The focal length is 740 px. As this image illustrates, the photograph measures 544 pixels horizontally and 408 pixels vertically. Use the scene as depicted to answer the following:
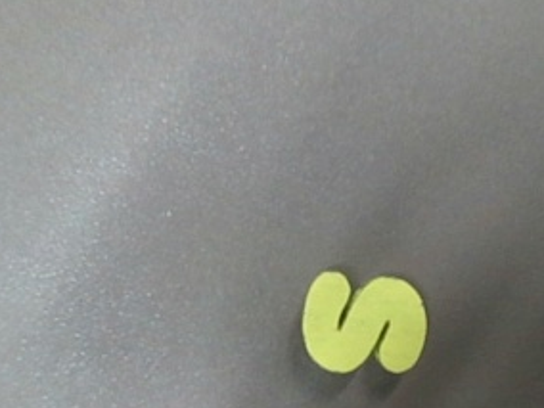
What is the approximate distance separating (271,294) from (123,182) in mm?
38

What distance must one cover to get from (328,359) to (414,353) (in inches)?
0.67

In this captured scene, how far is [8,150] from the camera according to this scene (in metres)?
0.155

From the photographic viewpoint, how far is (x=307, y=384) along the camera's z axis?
0.150 meters

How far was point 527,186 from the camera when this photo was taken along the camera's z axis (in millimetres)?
152

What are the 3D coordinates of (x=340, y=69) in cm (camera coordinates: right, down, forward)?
(1.4, -2.7, 15.5)

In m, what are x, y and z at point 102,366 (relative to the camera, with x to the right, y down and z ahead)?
(-0.035, 0.034, 0.151)

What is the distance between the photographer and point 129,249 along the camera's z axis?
15.3 cm

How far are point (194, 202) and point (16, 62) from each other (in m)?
0.046

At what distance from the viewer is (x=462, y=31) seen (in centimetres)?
15.5

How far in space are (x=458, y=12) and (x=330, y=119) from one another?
0.110 ft

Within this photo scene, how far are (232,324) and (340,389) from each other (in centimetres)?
2.6

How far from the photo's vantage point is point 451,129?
15.3cm

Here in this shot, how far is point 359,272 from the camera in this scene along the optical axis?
0.498 feet

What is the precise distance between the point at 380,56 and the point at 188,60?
0.039 m

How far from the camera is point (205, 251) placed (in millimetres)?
153

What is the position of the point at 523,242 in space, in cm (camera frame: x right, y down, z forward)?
(5.1, 0.8, 15.1)

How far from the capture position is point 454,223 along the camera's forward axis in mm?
152
